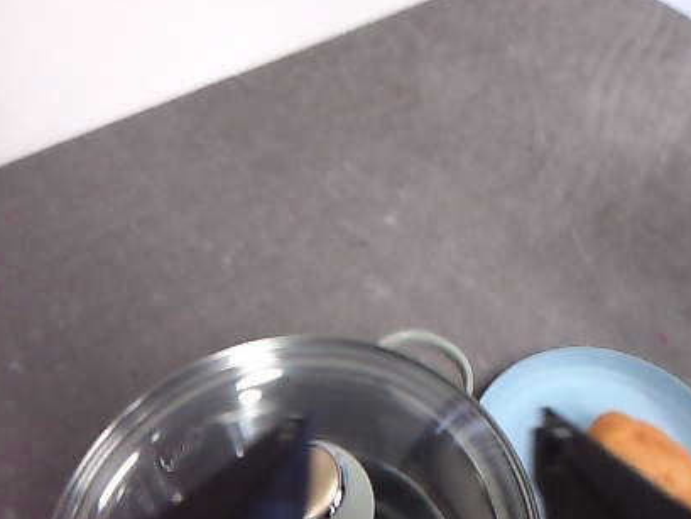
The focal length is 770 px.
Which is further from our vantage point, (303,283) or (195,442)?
(303,283)

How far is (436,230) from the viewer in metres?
0.726

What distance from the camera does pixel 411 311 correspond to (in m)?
0.659

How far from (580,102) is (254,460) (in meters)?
0.837

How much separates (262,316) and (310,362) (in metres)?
0.196

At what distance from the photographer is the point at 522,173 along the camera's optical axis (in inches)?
30.80

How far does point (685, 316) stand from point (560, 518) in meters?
0.607

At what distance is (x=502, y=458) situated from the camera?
41.6cm

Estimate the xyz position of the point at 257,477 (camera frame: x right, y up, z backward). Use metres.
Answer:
(-0.012, -0.029, -0.103)

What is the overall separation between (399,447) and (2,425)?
1.027 feet

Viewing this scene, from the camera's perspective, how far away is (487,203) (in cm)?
75.0

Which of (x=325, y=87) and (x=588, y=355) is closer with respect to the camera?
(x=588, y=355)

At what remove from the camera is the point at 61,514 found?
1.317 feet

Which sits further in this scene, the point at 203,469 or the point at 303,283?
the point at 303,283

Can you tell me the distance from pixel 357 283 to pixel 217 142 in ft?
0.776

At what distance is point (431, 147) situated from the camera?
809 mm

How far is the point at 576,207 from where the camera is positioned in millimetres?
749

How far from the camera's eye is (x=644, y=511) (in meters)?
0.089

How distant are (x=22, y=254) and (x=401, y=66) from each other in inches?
18.17

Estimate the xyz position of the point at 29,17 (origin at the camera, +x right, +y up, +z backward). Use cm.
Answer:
(-27.6, 21.2, -71.7)

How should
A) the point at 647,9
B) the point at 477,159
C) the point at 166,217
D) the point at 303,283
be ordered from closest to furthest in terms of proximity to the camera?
1. the point at 303,283
2. the point at 166,217
3. the point at 477,159
4. the point at 647,9

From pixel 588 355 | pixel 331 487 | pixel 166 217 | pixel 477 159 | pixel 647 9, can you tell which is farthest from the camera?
pixel 647 9

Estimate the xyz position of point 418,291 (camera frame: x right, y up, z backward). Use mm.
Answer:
(64, -28, -674)
